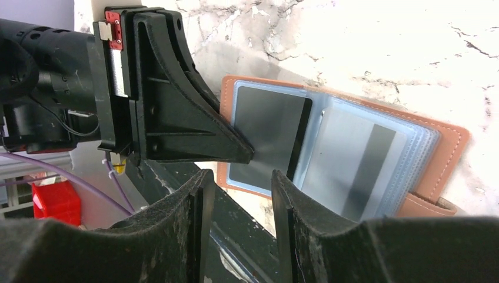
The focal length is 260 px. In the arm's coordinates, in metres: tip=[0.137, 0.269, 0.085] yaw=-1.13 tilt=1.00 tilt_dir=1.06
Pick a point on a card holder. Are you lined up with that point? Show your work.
Card holder: pixel (421, 201)
Where the gripper would land if it went straight down: (296, 160)
Error right in the image ≈ 0.081 m
Error up in the image ≈ -0.014 m
Image right, in the arm's axes = (cos(yaw), sin(yaw)) = (cos(-1.13), sin(-1.13)) = (0.427, -0.904)
Image up, in the arm's axes = (-sin(yaw), cos(yaw)) = (0.904, 0.427)
Move = error right × image right + error up × image up = 0.081 × (0.427, -0.904) + (-0.014) × (0.904, 0.427) = (0.022, -0.079) m
Goal = tip + move = (0.137, 0.269) + (0.022, -0.079) = (0.159, 0.190) m
Distance to move = √(0.022² + (-0.079)²) = 0.082 m
Lined up (within 0.02 m)? 0.082 ≥ 0.02, so no
